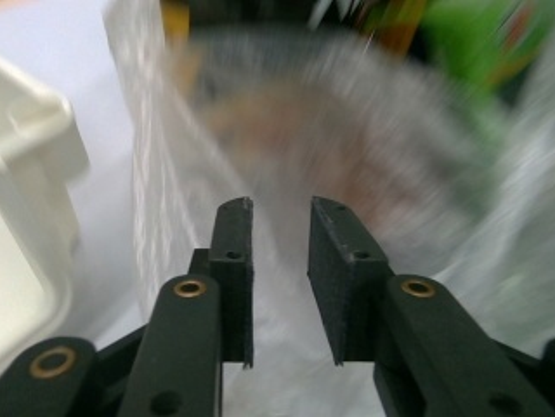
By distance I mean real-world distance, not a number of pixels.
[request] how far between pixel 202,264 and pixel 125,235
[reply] 11 centimeters
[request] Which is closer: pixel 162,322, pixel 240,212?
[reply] pixel 162,322
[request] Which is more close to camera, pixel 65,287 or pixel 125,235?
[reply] pixel 65,287
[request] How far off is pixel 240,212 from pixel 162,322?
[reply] 4 centimeters
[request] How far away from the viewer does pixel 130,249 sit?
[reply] 17 centimeters
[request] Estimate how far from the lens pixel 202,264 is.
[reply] 8 centimeters
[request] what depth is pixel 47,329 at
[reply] 12 centimeters
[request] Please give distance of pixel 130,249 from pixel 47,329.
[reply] 6 centimeters
